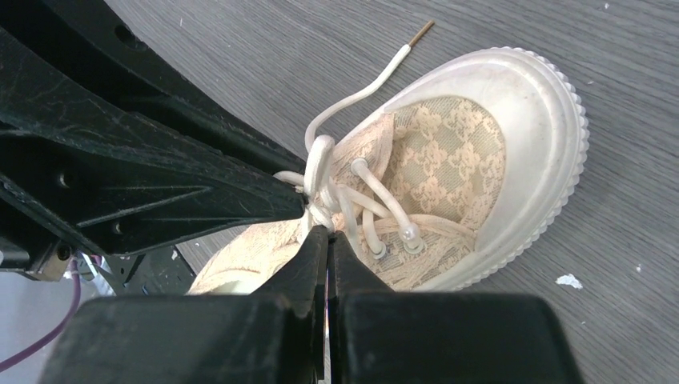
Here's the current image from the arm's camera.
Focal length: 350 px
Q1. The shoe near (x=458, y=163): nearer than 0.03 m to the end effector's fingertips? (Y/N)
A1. N

